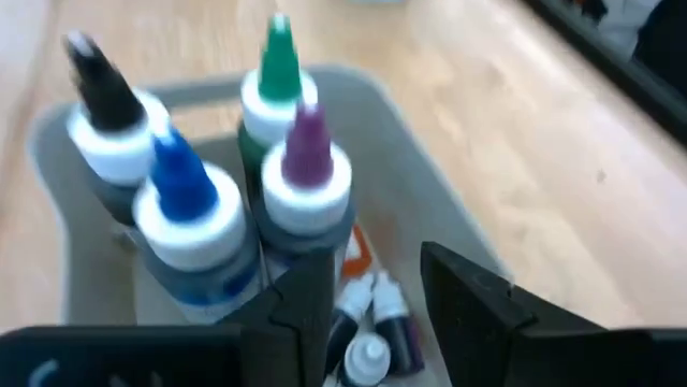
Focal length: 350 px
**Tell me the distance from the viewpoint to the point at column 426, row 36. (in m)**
0.352 meters

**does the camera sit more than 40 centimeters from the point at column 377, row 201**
no

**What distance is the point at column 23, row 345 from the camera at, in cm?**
3.6 centimeters

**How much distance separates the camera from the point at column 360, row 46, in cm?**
32.6 centimeters

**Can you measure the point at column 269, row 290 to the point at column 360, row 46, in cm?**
30.0 centimeters

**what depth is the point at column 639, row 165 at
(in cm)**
27.8 centimeters

